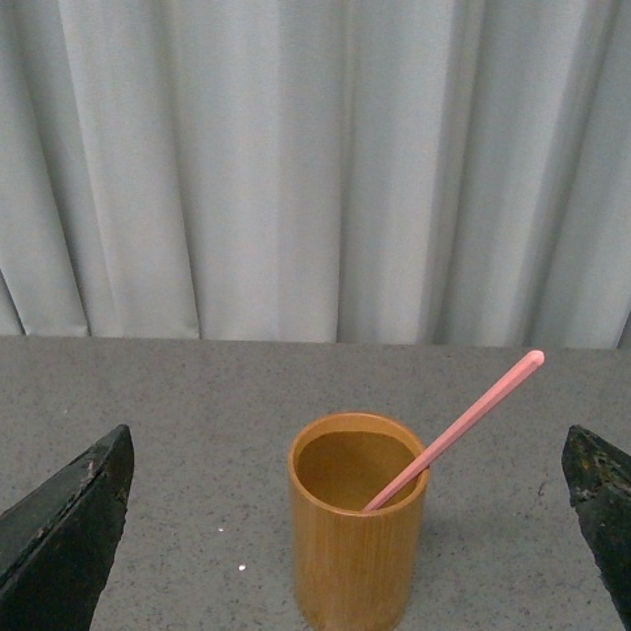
Q: Could you tell me the side and height adjustment to line the gripper up with the holder at (356, 522)?
A: 24mm to the right, 162mm down
